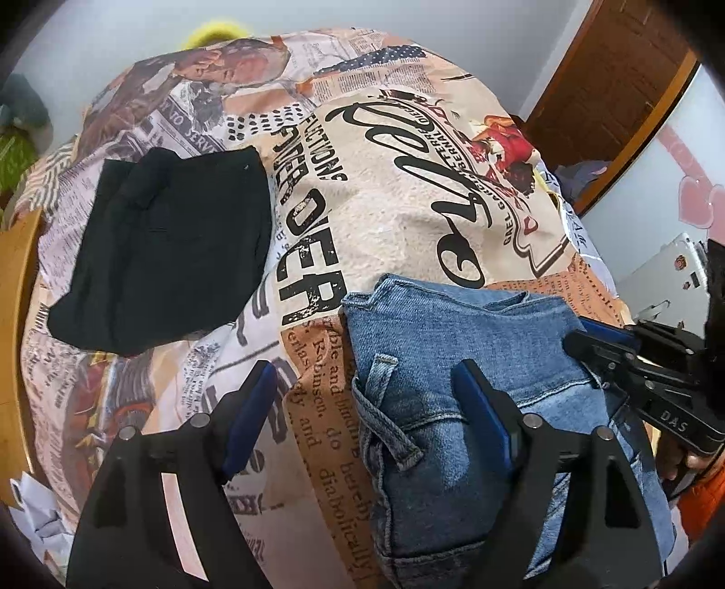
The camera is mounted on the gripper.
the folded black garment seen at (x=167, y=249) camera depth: 22.2 cm
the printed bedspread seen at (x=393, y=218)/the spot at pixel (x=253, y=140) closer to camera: the printed bedspread seen at (x=393, y=218)
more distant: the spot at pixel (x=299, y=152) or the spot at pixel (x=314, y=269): the spot at pixel (x=299, y=152)
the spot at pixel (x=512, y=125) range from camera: 36.7 cm
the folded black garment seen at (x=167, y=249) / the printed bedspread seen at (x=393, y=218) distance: 21.6 cm
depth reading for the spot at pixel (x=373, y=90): 31.6 cm
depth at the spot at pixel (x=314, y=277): 16.8 cm
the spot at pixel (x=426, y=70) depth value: 35.2 cm
